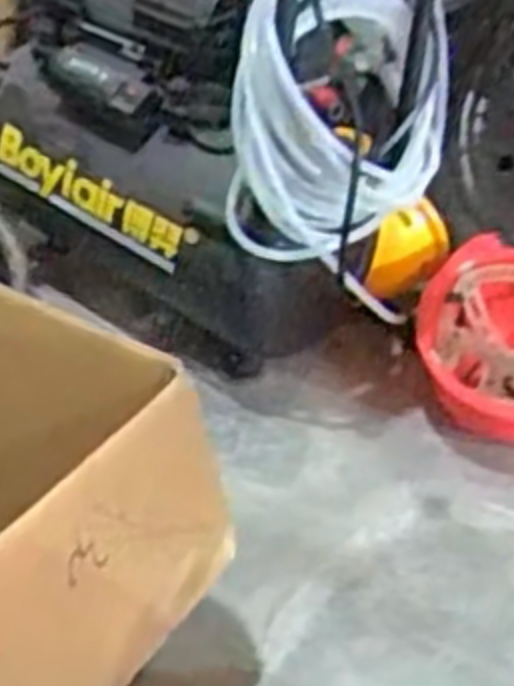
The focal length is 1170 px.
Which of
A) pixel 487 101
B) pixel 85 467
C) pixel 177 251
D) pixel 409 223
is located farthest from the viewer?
pixel 487 101

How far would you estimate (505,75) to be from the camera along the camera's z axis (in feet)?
4.99

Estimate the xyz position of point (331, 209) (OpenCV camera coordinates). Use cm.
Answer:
(6.7, -12.2, 112.4)

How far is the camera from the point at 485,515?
1.19 meters

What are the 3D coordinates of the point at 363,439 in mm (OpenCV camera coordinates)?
(112, 104, 1270)

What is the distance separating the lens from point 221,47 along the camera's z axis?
3.849 feet

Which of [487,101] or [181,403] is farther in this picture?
[487,101]

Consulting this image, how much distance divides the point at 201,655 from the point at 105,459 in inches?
12.27

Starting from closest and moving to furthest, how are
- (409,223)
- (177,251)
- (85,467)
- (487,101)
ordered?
(85,467) < (177,251) < (409,223) < (487,101)

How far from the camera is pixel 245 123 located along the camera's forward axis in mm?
1183

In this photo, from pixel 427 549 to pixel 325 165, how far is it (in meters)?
0.38

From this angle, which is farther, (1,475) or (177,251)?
(177,251)

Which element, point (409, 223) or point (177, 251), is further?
point (409, 223)

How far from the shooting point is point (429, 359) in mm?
1251

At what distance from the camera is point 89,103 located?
1308 millimetres

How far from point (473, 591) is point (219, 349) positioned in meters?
0.40

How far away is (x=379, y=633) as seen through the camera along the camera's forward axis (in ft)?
3.43

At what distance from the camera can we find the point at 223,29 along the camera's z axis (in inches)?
45.67

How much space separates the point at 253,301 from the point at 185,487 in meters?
0.50

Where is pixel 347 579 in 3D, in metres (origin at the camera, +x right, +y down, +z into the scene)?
(0.084, 0.220, 1.093)

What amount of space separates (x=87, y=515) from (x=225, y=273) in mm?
538

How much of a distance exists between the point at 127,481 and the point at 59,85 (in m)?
0.70

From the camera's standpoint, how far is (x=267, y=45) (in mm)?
1127
